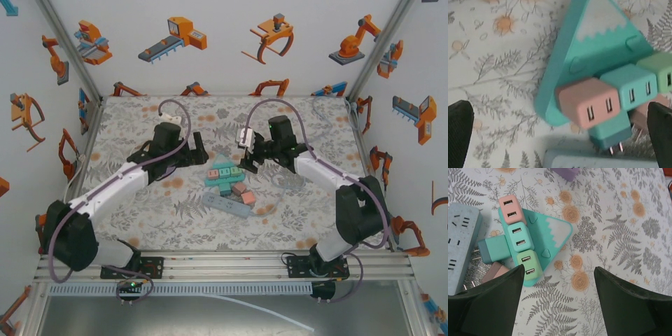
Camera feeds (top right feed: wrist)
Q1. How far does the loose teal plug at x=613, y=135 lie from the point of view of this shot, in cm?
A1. approximately 30.3 cm

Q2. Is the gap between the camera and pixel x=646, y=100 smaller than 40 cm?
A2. yes

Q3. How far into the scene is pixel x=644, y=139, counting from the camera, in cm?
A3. approximately 35.2 cm

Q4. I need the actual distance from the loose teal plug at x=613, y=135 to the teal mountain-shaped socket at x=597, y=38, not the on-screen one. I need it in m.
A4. approximately 0.107 m

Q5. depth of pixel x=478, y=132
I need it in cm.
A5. approximately 27.6 cm

